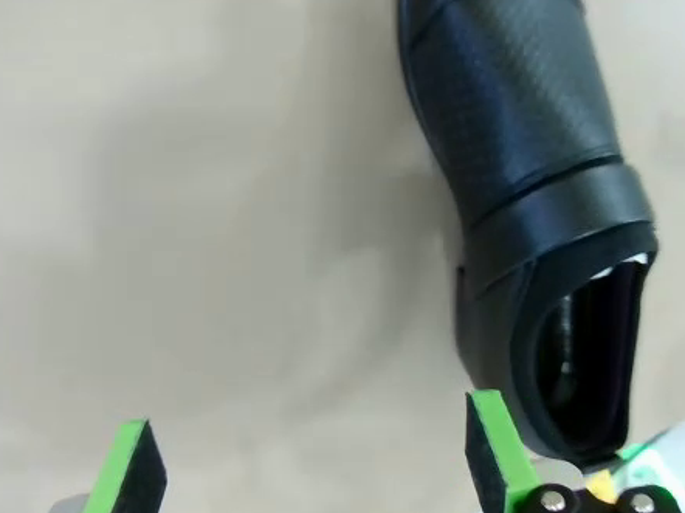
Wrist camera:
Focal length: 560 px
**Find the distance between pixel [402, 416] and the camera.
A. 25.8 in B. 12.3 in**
B

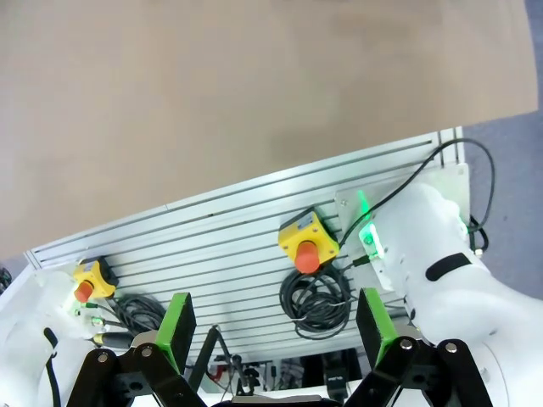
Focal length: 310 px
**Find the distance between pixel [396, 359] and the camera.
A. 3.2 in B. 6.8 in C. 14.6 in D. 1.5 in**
A

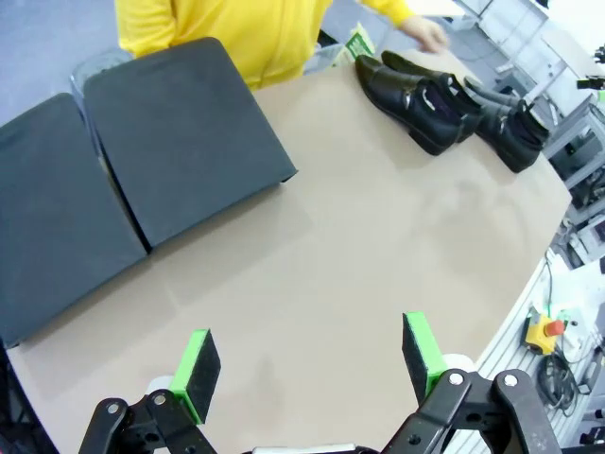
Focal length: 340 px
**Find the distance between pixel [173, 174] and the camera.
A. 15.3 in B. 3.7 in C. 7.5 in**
A

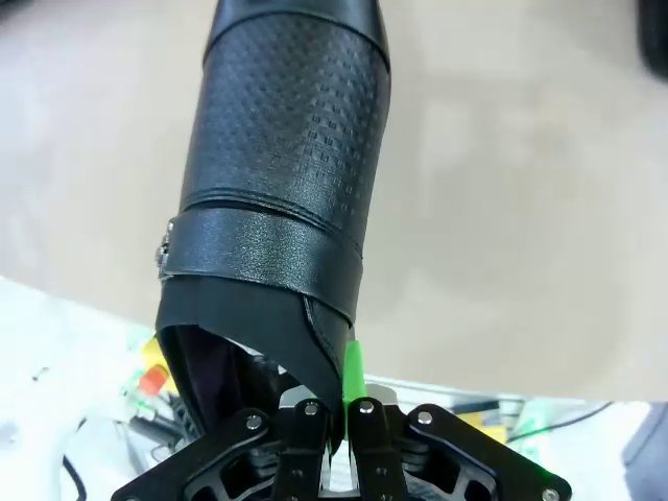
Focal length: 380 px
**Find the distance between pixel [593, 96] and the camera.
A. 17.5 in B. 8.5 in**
B

